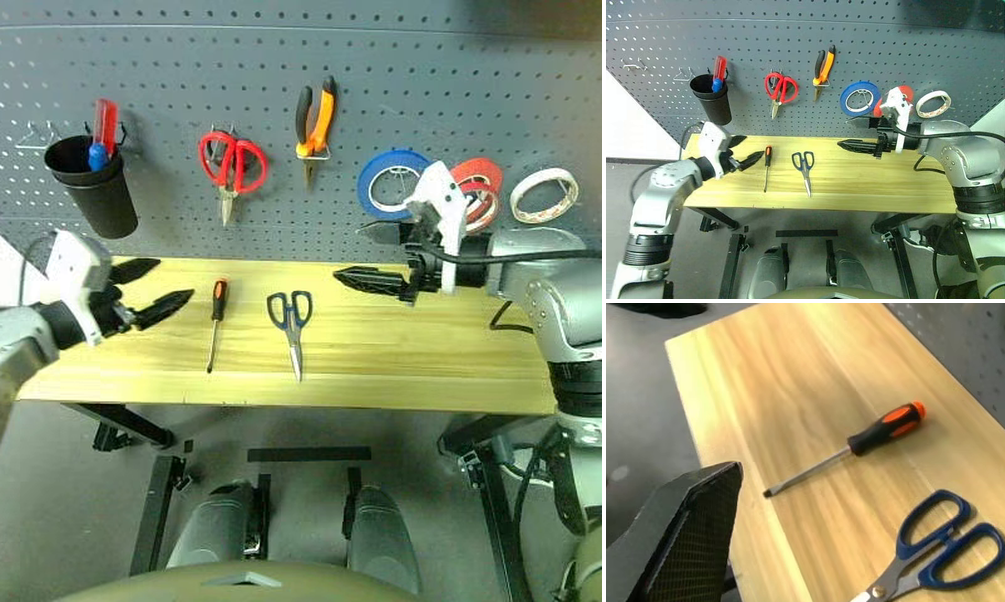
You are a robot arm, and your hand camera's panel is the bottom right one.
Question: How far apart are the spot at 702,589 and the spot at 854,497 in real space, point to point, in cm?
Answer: 33.5 centimetres

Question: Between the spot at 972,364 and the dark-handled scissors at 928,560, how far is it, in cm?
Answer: 20.1 centimetres

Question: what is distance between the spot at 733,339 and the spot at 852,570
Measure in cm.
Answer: 37.9 centimetres

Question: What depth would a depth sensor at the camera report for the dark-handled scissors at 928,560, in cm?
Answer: 35.2 centimetres

